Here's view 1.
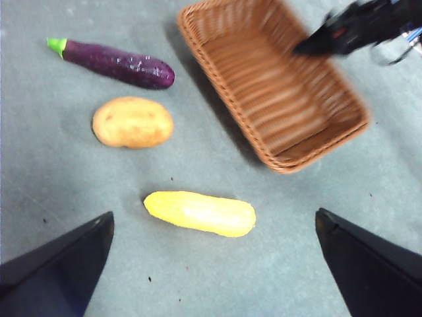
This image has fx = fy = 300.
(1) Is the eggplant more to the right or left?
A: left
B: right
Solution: A
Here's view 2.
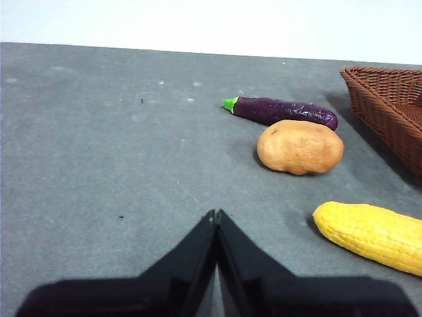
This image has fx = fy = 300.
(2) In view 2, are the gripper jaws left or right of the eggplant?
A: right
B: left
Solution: B
